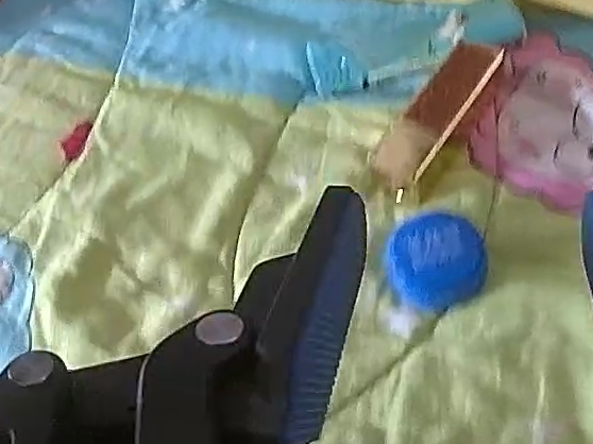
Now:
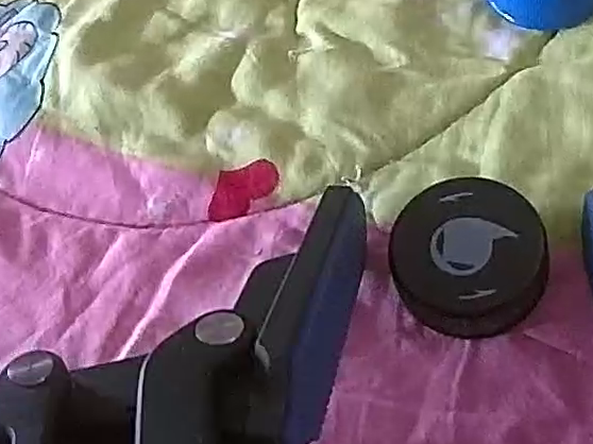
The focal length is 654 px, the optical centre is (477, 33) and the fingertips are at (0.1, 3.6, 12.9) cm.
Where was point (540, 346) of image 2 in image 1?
out of view
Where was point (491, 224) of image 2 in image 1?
out of view
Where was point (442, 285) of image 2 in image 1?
out of view
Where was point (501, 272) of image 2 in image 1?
out of view
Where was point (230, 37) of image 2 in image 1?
[180, 304]
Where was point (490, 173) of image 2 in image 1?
[394, 439]
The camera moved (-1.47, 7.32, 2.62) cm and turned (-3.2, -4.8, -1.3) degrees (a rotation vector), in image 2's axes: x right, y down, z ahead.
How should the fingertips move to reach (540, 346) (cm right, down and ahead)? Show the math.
Same point in image 1: out of view, so can't triangulate
Depth by eye ≈ 11.1 cm
Right of the camera ≈ 1.2 cm
Down from the camera ≈ 5.8 cm
Offset = (right, down, depth) - fingertips = (1.2, 5.8, 11.1) - (0.1, 3.6, 12.9) = (1.1, 2.2, -1.8) cm
Is that point where the fingertips would close? maybe
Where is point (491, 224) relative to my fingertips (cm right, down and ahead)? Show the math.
Same point in image 1: out of view, so can't triangulate
Depth by eye ≈ 11.7 cm
Right of the camera = (x - centre x) · depth / focal length = (491 - 477) · 11.7 / 654 = 0.3 cm
Down from the camera = (y - centre y) · depth / focal length = (224 - 33) · 11.7 / 654 = 3.4 cm
Offset = (right, down, depth) - fingertips = (0.3, 3.4, 11.7) - (0.1, 3.6, 12.9) = (0.2, -0.2, -1.2) cm
Is that point where the fingertips would close? yes
